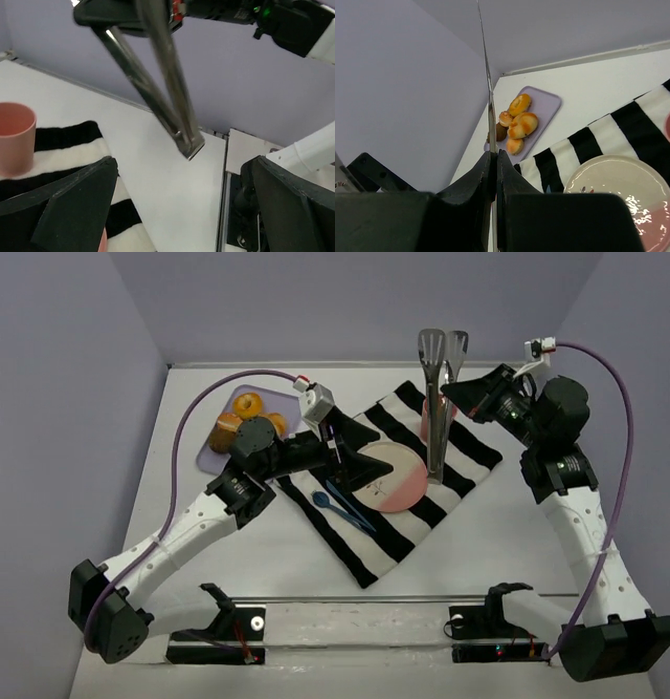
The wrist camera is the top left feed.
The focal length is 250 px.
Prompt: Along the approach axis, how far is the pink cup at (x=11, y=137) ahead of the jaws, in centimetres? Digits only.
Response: 16.1

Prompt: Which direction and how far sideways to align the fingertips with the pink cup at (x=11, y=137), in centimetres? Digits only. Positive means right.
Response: -28.5

